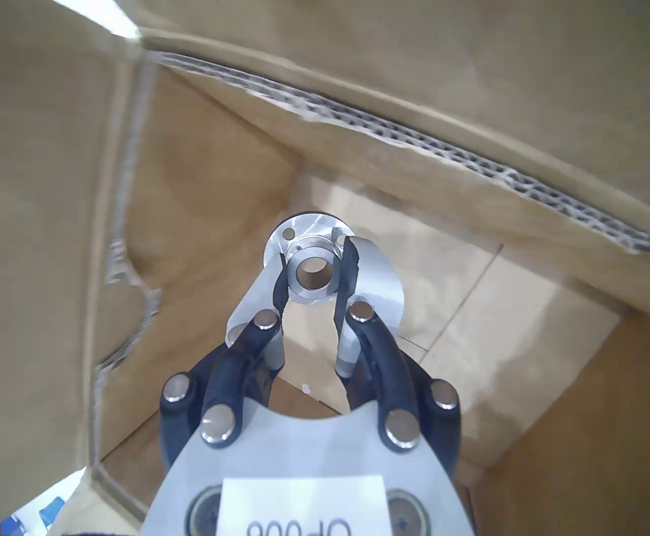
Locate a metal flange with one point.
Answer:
[298, 239]

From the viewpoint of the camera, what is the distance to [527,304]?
18.3 cm

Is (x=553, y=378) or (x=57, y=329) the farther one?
(x=553, y=378)

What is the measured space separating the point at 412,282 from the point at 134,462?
23.6 cm

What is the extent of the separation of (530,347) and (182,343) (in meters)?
0.277

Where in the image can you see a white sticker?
(304,508)

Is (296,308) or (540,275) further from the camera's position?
(296,308)

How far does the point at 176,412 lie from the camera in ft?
0.210

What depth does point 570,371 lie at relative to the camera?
0.187 m

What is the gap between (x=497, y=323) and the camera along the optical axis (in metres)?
0.192

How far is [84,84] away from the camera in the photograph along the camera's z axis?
64 mm

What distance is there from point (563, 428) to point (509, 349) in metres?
0.073

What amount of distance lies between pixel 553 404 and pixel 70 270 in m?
0.343

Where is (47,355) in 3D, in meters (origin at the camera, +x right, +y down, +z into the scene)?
(-0.108, 0.038, 0.091)

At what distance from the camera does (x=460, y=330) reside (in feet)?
0.658

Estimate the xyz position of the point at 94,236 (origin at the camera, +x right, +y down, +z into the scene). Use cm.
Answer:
(-8.3, -0.9, 8.9)

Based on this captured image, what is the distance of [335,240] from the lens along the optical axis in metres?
0.130

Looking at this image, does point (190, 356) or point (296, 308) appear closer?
point (190, 356)

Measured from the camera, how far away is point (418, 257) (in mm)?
197
